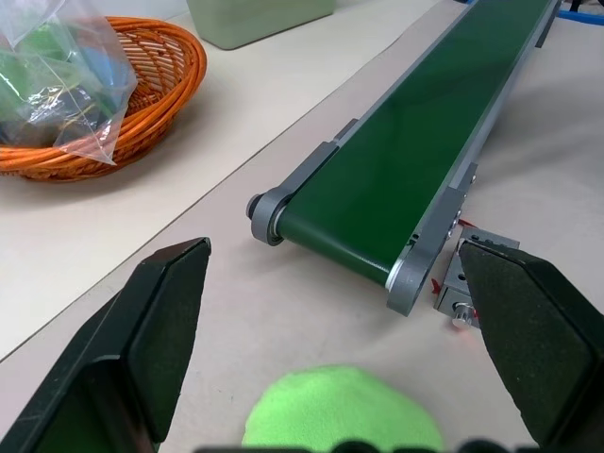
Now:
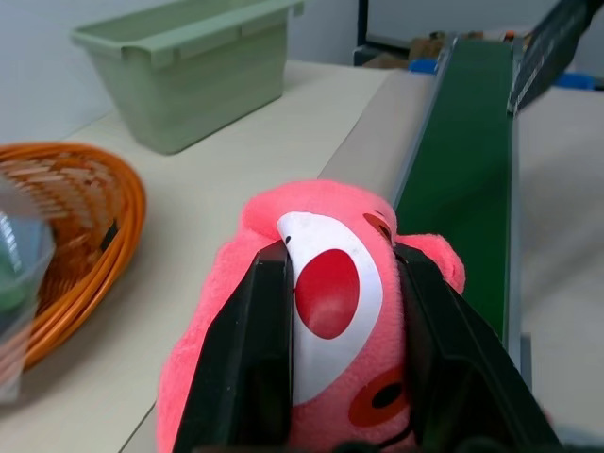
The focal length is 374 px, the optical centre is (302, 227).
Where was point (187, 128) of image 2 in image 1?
[244, 27]
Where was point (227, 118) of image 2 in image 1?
[280, 25]
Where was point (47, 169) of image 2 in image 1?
[129, 41]
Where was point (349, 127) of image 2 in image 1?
[388, 41]
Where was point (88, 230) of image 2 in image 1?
[157, 92]
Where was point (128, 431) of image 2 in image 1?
[180, 211]
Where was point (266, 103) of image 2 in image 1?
[317, 18]
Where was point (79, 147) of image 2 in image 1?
[154, 22]
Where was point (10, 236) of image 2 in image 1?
[109, 64]
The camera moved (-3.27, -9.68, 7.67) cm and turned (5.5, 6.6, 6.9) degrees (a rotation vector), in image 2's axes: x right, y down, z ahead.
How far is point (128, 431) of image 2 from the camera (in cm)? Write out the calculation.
Same point in image 1: (180, 211)
Lens distortion: small
Without the rotation = (180, 211) rotated by (-5.5, -6.6, -6.9) degrees = (131, 265)
Shift in y = 265 - 431 = -166 px
Pixels from centre = 265 - 227 = 38 px
Depth = (focal length * move down - pixels from centre * move ahead) / shift = (374 * (-9.68) - 38 * 7.67) / (-166) = (-3620.32 - 291.46) / (-166) = -3911.78 / (-166) = 23.6 cm
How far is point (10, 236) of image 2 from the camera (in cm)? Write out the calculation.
Same point in image 1: (109, 64)
Lens distortion: small
Without the rotation = (109, 64) rotated by (-5.5, -6.6, -6.9) degrees = (42, 123)
Shift in y = 123 - 236 = -113 px
Pixels from centre = 123 - 227 = -104 px
Depth = (focal length * move down - pixels from centre * move ahead) / shift = (374 * (-9.68) - (-104) * 7.67) / (-113) = (-3620.32 - (-797.68)) / (-113) = -2822.64 / (-113) = 25.0 cm
